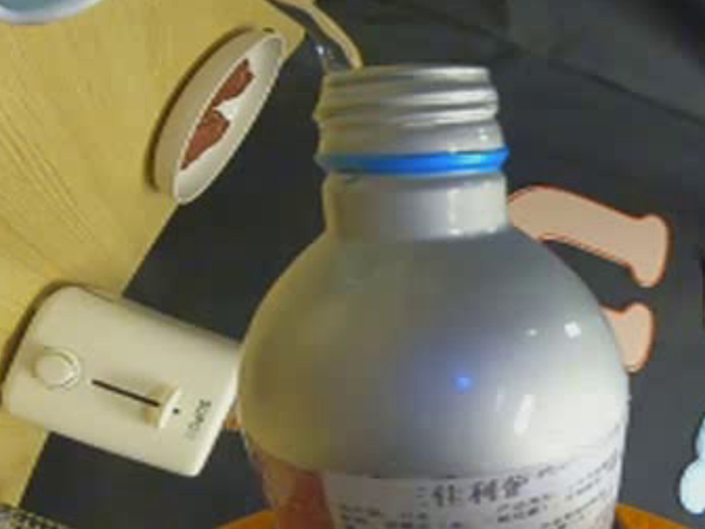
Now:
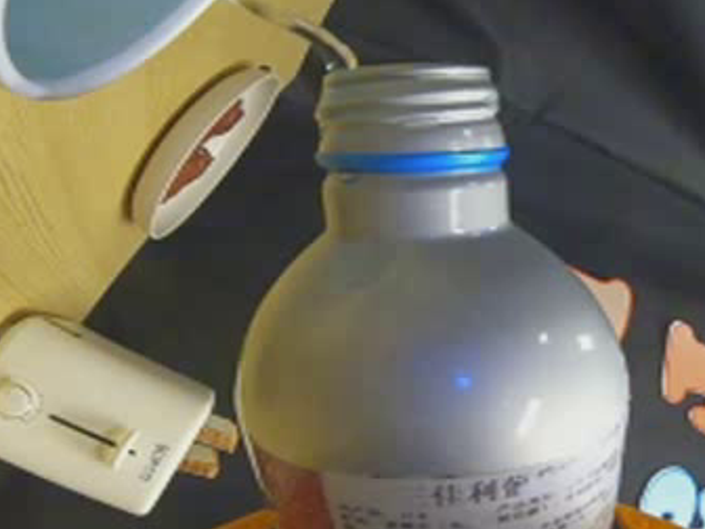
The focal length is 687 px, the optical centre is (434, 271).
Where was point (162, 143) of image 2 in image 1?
[175, 107]
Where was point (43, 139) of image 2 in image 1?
[52, 107]
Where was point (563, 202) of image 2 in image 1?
[587, 141]
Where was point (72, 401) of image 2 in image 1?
[113, 365]
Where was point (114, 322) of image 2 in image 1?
[149, 289]
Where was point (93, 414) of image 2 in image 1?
[135, 375]
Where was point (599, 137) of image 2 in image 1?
[616, 78]
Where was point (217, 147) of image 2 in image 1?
[231, 111]
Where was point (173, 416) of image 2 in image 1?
[213, 373]
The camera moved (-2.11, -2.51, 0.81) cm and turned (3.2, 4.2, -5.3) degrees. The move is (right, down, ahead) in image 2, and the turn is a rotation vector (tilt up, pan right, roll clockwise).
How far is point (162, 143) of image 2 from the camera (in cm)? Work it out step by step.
In image 1: (175, 107)
Lens distortion: too large to triangulate
Depth ≈ 53.3 cm
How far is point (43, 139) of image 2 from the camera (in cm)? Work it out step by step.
In image 1: (52, 107)
Lens distortion: too large to triangulate
Depth ≈ 32.1 cm
